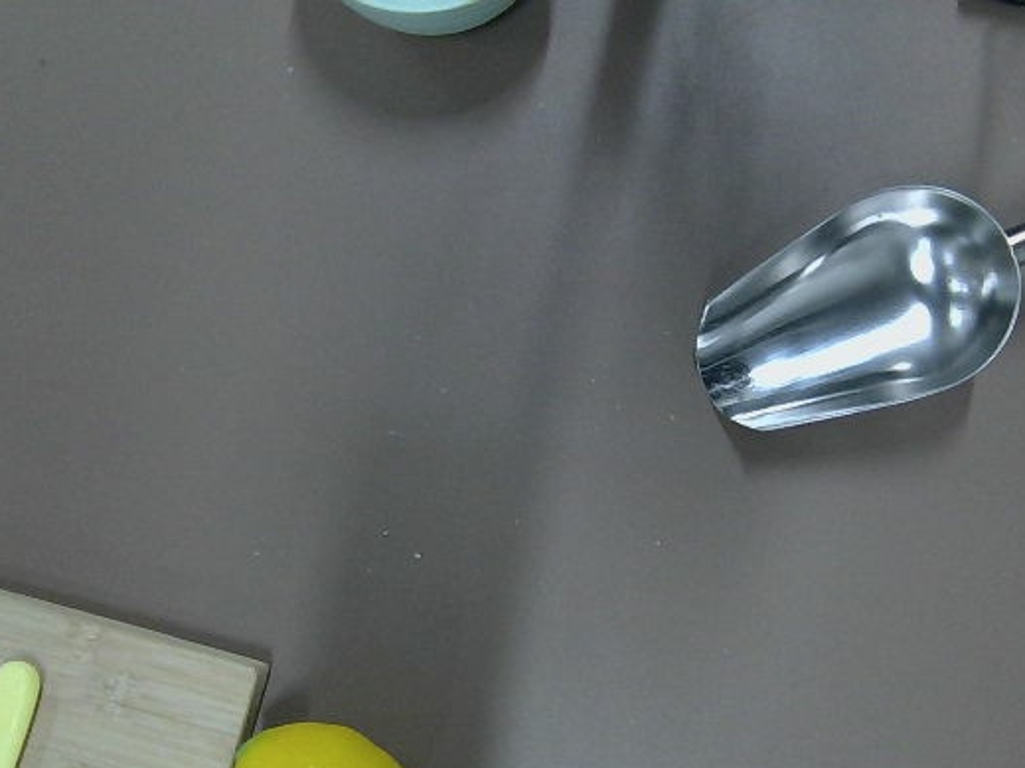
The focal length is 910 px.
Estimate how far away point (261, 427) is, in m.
0.457
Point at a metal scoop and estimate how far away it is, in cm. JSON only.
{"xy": [864, 308], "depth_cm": 43.2}
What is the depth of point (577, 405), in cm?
45.5
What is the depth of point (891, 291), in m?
0.431
